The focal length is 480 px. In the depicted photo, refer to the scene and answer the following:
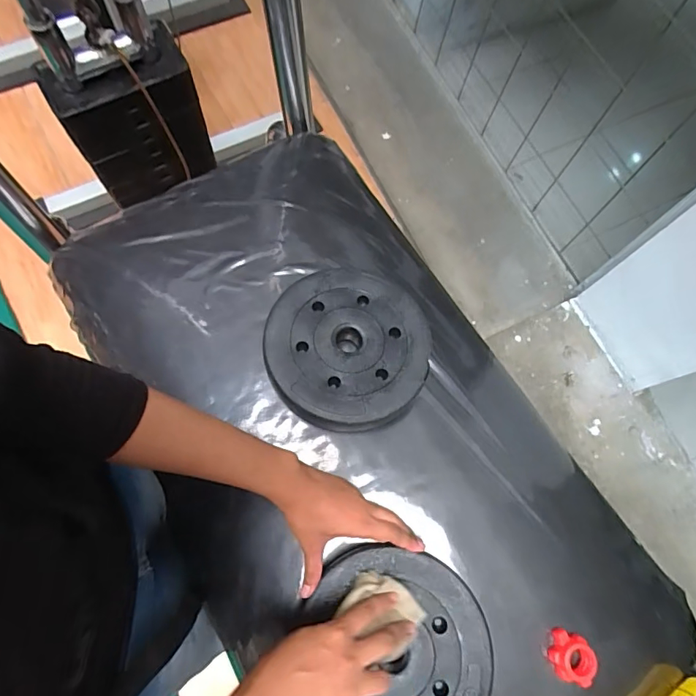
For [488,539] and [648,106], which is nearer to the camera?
[488,539]

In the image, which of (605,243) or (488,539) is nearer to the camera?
(488,539)

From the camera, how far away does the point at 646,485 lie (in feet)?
3.668

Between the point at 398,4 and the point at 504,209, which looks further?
the point at 398,4

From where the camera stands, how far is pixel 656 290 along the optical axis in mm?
1006

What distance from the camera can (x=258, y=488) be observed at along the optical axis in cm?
41.6

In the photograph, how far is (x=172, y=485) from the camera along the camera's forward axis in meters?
0.545

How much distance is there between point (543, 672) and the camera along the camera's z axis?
46.5 centimetres

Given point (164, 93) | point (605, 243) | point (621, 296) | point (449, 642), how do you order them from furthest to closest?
1. point (605, 243)
2. point (621, 296)
3. point (164, 93)
4. point (449, 642)

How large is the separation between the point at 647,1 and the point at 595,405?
3.824ft

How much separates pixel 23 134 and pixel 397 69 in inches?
44.07

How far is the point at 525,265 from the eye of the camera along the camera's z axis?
130.9cm

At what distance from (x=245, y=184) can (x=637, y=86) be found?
1.607 metres

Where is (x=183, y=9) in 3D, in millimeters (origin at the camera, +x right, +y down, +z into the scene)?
(-487, -1004, 1422)

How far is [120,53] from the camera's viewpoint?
697 millimetres

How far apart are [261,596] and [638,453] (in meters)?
1.009

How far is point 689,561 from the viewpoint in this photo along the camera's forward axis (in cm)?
108.1

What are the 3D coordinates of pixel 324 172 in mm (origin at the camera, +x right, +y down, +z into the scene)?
(-33, -256, 697)

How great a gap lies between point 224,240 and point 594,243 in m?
1.527

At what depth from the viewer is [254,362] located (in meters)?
0.569

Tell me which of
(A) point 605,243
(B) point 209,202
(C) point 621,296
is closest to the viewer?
(B) point 209,202

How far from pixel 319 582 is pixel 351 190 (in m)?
0.513

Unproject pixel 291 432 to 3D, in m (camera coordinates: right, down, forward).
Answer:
(-0.065, 0.097, 0.553)
